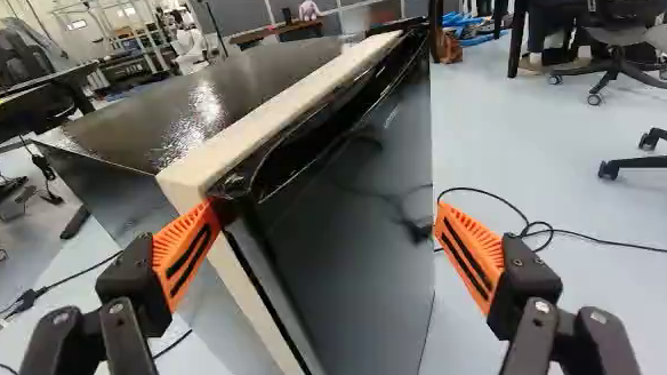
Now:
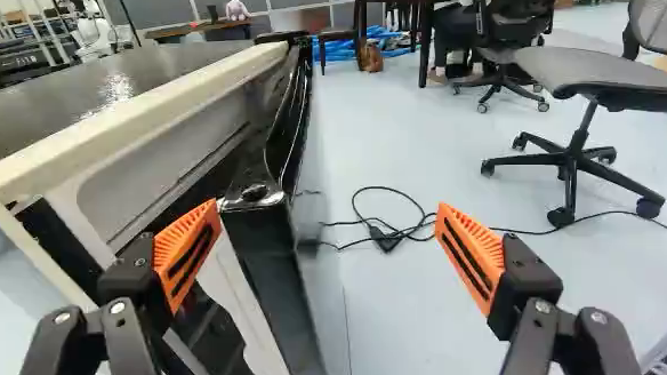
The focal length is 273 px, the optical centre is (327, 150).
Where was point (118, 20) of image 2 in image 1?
[207, 29]
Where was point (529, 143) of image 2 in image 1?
[661, 141]
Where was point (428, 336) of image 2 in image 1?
hidden
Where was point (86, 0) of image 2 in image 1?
[183, 13]
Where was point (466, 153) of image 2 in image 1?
[578, 154]
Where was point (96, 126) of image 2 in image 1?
[272, 121]
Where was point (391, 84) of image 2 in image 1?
[472, 75]
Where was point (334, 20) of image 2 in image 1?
[404, 11]
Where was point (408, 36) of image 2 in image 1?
[490, 21]
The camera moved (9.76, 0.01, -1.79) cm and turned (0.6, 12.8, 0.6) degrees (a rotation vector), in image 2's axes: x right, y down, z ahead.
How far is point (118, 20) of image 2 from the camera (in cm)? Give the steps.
Same point in image 1: (207, 29)
Lens distortion: small
With the camera's turn undone = (207, 29) rotated by (-0.6, -12.8, -0.6) degrees = (124, 18)
Parallax in x = 124 − 118 = 6 px, too small to triangulate
Estimated depth ≈ 284.7 cm
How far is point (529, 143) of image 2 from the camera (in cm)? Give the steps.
Same point in image 1: (661, 141)
Lens distortion: too large to triangulate
Estimated depth ≈ 154.8 cm
